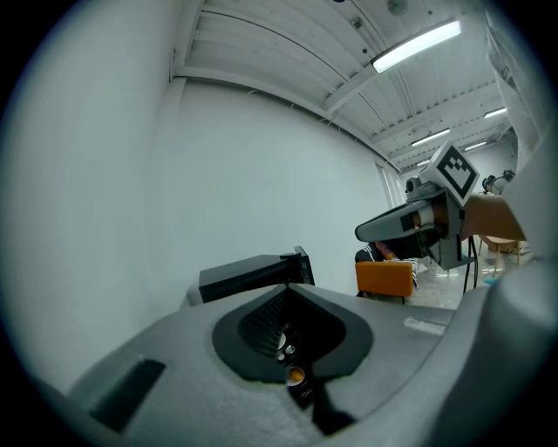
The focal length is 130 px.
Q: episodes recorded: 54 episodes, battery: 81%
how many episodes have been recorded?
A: 54 episodes
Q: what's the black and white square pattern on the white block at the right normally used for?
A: It looks like a fiducial marker, normally used so a camera can track position and orientation.
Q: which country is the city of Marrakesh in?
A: Marrakesh is in Morocco.
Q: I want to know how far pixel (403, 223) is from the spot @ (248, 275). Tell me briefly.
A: Roughly 44.3 cm in a straight line.
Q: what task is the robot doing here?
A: No clear task is visible, just a gripper-like device with a marker held near a grey surface.
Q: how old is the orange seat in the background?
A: Can't tell its age from a photo.
